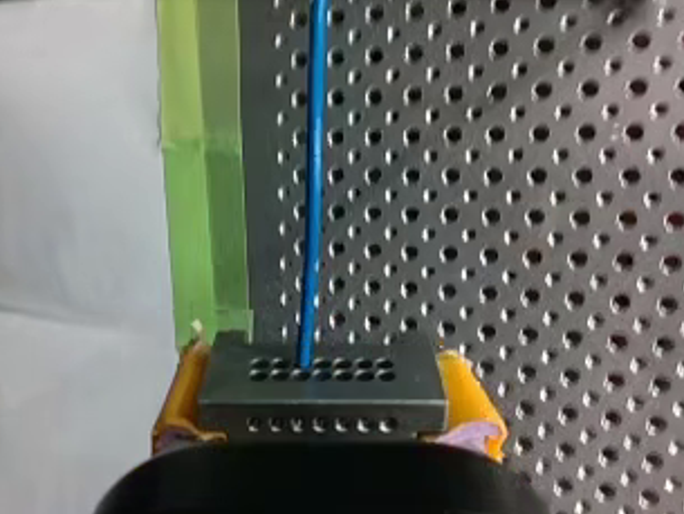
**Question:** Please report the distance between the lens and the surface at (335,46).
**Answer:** 34.6 cm

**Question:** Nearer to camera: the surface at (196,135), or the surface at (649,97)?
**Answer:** the surface at (649,97)

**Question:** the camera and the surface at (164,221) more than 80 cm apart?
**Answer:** nope

